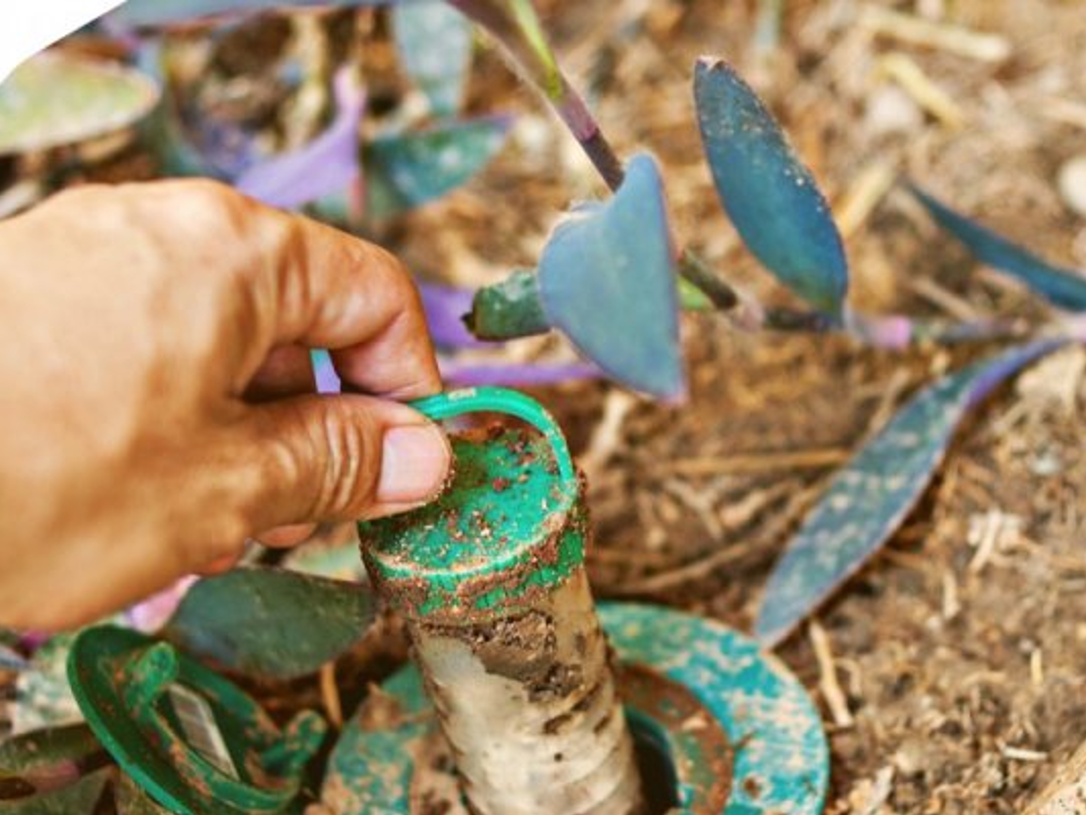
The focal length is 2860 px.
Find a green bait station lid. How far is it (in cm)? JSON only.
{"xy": [198, 742], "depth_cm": 60.2}
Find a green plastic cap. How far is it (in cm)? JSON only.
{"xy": [485, 516], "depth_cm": 54.6}
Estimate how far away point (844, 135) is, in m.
0.828
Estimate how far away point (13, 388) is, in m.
0.493
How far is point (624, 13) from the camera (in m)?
0.886
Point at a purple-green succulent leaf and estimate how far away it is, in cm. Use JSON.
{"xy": [877, 490], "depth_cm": 67.3}
